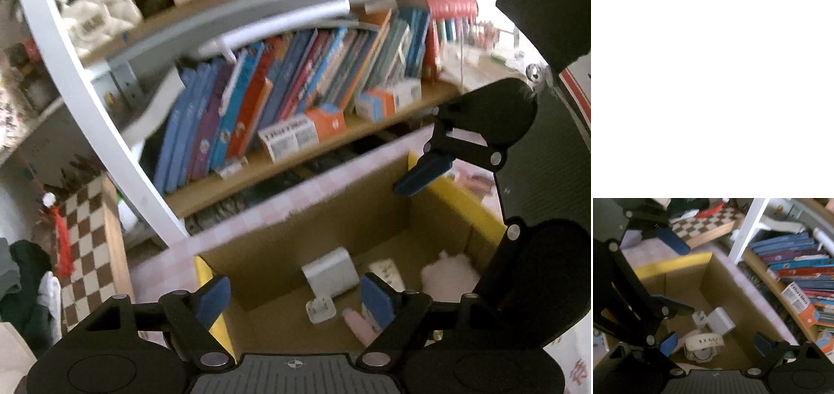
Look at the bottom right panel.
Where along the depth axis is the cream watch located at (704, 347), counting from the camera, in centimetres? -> 16.9 centimetres
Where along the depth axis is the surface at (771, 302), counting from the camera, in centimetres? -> 47.8 centimetres
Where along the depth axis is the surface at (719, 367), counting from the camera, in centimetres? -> 23.7 centimetres
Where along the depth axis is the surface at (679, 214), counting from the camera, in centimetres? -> 44.5 centimetres
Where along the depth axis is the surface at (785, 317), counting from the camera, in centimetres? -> 46.7 centimetres
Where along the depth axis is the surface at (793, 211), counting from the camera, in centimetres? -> 42.4 centimetres
